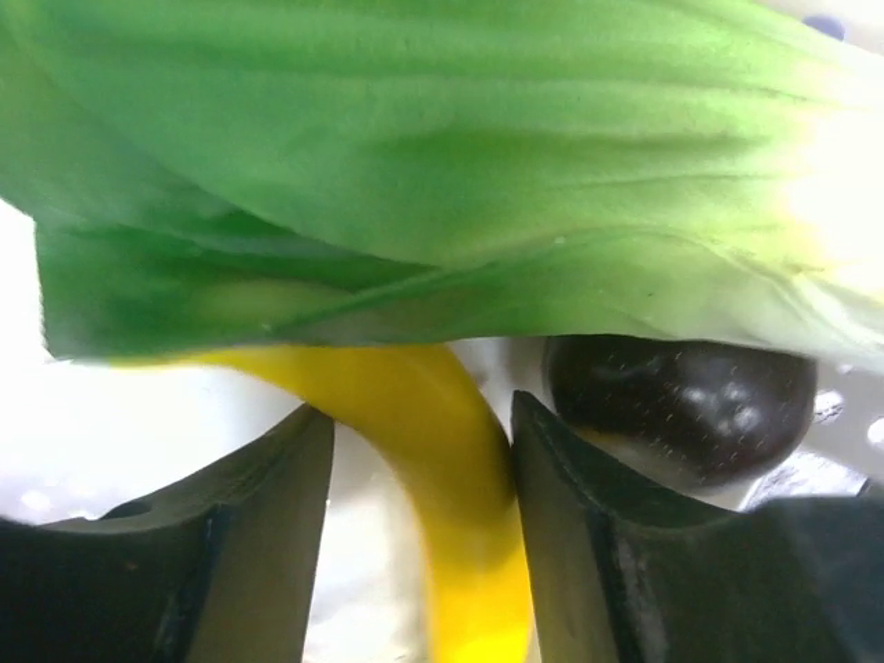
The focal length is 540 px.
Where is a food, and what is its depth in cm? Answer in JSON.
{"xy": [707, 415], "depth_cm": 11.9}
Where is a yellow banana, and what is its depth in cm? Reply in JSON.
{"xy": [416, 404], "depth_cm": 13.1}
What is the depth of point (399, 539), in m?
0.171
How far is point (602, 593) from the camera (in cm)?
6.6
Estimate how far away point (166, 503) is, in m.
0.078
